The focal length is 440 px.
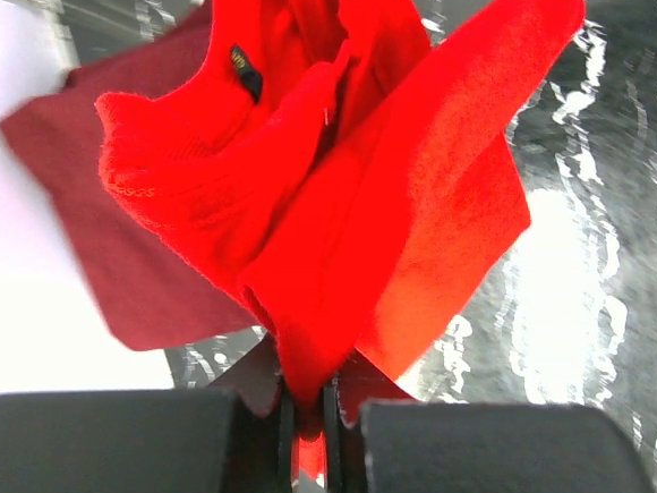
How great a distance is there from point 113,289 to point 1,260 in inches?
3.00

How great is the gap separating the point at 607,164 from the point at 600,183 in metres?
0.011

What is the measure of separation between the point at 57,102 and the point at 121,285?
13.7 cm

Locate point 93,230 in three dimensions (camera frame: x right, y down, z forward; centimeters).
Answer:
(-17.8, -1.2, 32.9)

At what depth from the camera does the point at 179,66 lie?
0.274m

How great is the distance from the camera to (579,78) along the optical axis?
0.884ft

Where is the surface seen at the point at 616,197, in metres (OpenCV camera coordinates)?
(0.180, -0.030, 0.279)

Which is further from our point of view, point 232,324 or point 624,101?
point 232,324

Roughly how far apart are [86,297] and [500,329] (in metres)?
0.323

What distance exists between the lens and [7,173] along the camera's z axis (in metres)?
0.309

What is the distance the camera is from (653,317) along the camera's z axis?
0.952 feet

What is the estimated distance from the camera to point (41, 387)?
0.304 meters

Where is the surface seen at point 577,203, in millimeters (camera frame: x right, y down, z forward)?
(159, -27, 284)

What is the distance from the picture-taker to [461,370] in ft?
1.064

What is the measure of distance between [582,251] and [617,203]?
35 mm

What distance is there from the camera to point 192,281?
32.1 centimetres

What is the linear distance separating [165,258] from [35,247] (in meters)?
0.098

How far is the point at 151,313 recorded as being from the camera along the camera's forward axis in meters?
0.338

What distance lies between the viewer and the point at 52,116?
0.305m

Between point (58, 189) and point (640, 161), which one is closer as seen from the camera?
point (640, 161)

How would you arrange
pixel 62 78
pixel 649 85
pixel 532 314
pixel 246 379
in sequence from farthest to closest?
pixel 62 78
pixel 532 314
pixel 649 85
pixel 246 379

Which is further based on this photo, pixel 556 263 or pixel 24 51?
pixel 24 51

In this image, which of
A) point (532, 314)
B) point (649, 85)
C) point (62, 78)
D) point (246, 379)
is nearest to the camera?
point (246, 379)
